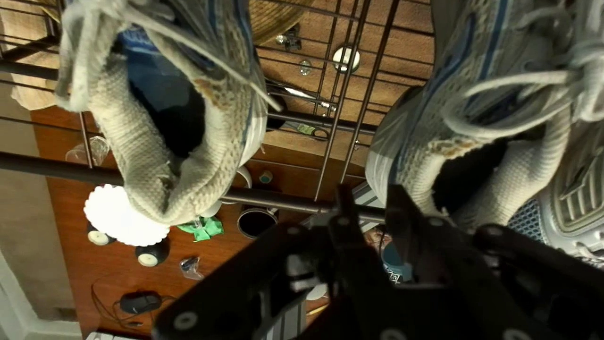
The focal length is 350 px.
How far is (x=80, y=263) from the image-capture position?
80.7 centimetres

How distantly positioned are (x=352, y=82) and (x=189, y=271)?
0.565 m

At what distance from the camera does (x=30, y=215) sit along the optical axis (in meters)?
1.702

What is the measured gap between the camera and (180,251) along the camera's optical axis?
77.4cm

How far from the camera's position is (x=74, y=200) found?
0.696m

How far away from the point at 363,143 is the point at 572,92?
0.455 meters

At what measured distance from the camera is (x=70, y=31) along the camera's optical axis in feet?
0.456

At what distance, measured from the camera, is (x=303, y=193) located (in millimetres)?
682

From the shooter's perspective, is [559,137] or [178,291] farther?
[178,291]

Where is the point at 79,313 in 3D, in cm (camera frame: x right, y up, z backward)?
(-59.9, -37.7, -92.0)

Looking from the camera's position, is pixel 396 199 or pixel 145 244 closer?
pixel 396 199

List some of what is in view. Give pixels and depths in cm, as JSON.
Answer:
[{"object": "rack", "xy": [283, 200], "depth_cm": 30.5}]

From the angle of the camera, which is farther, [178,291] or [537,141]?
[178,291]

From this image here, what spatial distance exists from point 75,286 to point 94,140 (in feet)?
1.503

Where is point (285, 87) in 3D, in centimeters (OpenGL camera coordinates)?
(-3.1, 13.3, -54.7)

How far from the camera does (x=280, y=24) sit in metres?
0.367

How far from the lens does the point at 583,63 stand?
0.129 meters

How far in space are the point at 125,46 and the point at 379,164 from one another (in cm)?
17.3
